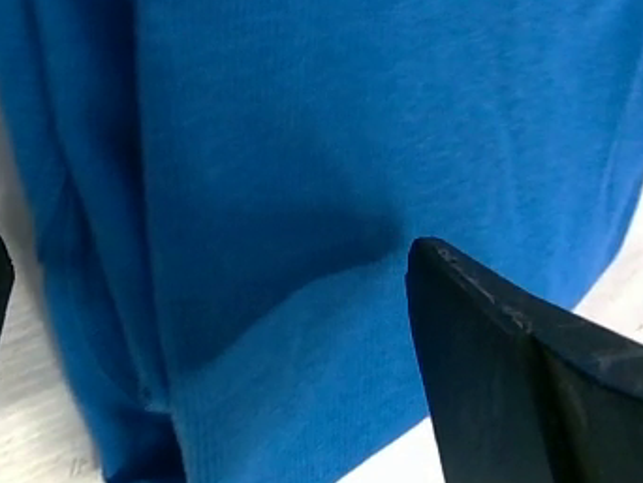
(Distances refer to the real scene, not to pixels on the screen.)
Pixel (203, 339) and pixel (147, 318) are 11 millimetres apart.
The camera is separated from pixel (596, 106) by 192 millimetres.
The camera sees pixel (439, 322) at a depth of 133 millimetres.
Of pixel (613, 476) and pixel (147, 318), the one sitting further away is pixel (147, 318).
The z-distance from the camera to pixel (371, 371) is 173 millimetres.
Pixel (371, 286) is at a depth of 159 millimetres.
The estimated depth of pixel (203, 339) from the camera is 141 millimetres.
